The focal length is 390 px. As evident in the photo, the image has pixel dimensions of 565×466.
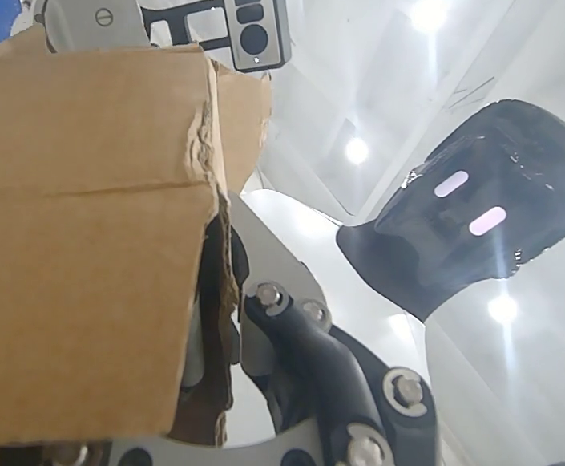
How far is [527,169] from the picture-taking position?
1.310 ft

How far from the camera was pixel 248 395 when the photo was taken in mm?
318

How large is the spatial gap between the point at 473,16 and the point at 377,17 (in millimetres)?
924

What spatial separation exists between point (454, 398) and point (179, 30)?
503.2 centimetres

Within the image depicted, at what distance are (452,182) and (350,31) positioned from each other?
4494mm

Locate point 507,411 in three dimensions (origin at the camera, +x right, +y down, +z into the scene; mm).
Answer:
(2098, 1666, 3976)

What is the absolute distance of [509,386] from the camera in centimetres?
393.8

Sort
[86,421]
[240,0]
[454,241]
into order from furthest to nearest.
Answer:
[454,241]
[240,0]
[86,421]

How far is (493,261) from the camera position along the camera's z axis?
1.406 ft

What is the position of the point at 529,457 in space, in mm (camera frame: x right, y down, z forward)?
(2198, 1998, 3790)

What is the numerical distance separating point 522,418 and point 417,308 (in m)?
4.233

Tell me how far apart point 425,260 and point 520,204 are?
107mm

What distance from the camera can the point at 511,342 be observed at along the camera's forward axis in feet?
12.681

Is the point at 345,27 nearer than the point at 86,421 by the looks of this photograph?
No

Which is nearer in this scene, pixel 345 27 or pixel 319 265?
pixel 319 265

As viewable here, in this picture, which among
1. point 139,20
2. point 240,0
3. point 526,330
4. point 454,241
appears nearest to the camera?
point 139,20

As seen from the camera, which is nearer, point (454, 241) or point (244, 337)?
point (244, 337)

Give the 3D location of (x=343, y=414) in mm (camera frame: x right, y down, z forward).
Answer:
(10, 30, 68)

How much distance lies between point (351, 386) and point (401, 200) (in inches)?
16.38

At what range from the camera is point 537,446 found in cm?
371.4

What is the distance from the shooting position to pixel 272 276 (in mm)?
99

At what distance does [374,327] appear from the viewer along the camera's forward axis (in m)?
0.362

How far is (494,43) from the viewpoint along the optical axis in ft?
11.877
